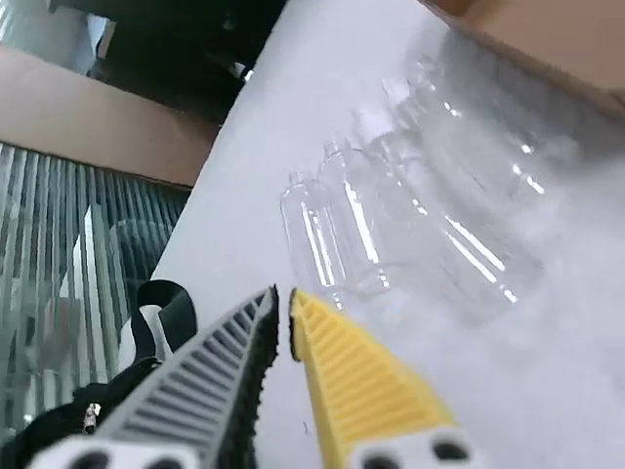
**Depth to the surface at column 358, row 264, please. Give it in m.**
0.345 m or so.

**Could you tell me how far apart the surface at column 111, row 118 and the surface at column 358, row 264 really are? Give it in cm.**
Looks like 159.5 cm.

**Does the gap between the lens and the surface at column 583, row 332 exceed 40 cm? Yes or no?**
No.

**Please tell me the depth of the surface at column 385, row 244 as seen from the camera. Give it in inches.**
The depth is 12.8 in.

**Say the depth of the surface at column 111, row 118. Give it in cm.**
165.0 cm from the camera.

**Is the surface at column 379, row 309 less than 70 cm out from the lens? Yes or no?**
Yes.

